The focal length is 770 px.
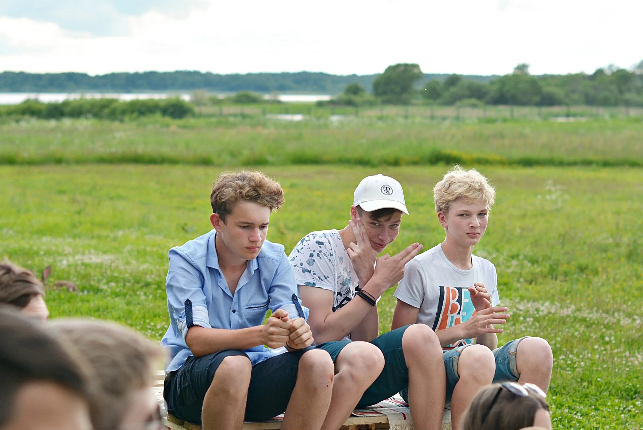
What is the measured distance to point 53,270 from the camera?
9.00m

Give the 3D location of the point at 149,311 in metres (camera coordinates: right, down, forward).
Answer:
(-1.68, 0.94, 7.54)

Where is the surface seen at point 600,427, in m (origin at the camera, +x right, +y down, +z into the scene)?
(1.82, 1.39, 5.00)

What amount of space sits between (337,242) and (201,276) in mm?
814

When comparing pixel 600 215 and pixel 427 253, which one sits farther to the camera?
pixel 600 215

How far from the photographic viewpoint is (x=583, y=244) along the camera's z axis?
1124cm

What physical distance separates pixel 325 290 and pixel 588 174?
19122mm

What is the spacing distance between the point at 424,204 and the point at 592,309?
698 cm

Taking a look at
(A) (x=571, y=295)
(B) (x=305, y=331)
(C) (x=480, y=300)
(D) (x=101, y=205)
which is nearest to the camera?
(B) (x=305, y=331)

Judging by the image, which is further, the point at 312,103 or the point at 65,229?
the point at 312,103

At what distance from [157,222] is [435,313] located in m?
9.11

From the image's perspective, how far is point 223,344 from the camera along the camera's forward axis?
11.1 feet

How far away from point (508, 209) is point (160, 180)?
27.6 feet

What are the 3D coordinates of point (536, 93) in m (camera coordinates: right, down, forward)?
(17.12, -9.68, 61.50)

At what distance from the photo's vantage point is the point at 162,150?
2419 cm

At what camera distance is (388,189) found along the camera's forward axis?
4077 mm

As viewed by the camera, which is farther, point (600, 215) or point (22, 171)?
point (22, 171)

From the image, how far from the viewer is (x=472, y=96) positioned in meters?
60.5

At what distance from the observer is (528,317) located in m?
7.54

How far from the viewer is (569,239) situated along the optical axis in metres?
11.5

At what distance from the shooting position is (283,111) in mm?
61773

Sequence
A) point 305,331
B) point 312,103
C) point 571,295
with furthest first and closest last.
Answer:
1. point 312,103
2. point 571,295
3. point 305,331

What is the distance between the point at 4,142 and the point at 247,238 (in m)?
25.1
